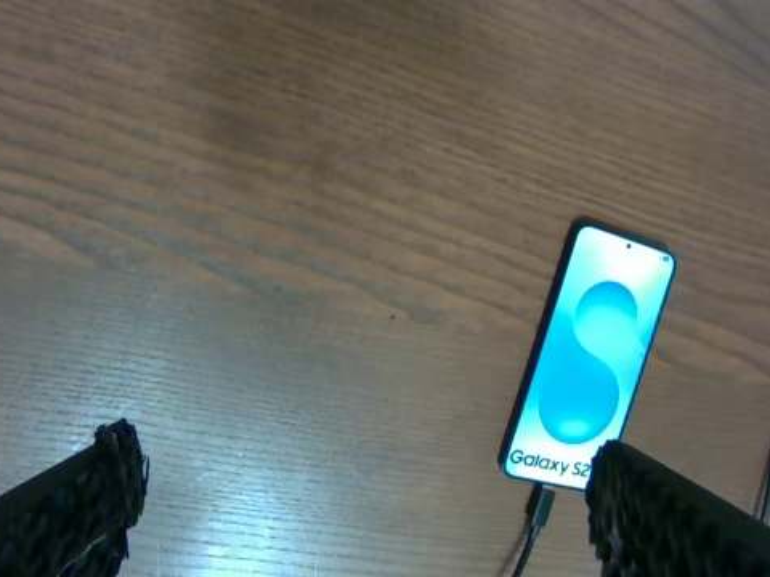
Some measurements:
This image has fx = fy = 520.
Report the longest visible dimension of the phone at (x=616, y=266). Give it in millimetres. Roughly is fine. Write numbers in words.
One hundred fifty-nine millimetres
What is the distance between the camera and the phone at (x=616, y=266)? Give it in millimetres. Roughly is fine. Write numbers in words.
Three hundred ten millimetres
